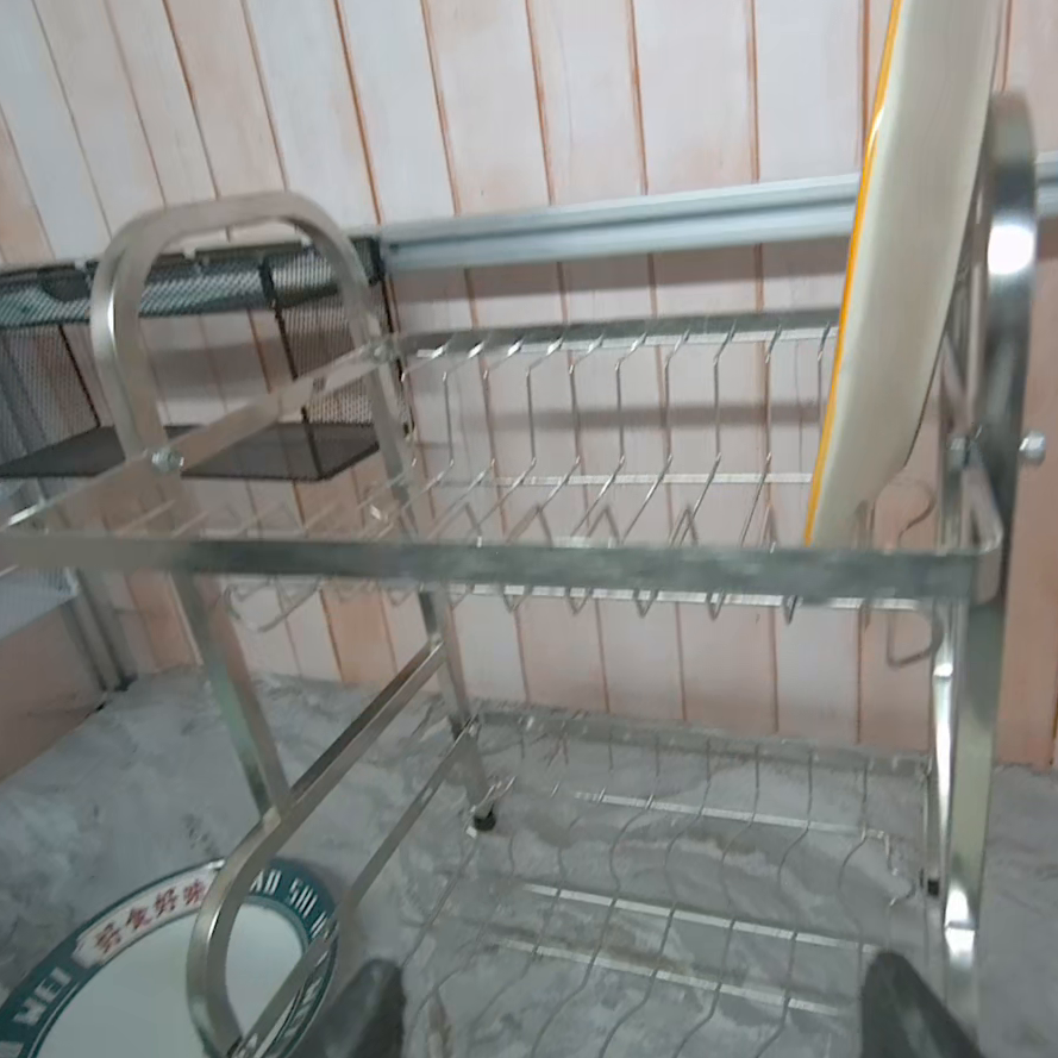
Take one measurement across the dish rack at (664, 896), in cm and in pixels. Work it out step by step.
Actual size: about 33.1 cm
Opposite edges: (177, 595), (998, 688)
Size in pixels = sqrt((998 - 177)^2 + (688 - 595)^2) = 826 px
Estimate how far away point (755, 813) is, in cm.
56.8
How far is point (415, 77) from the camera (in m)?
0.55
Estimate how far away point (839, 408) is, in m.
0.20
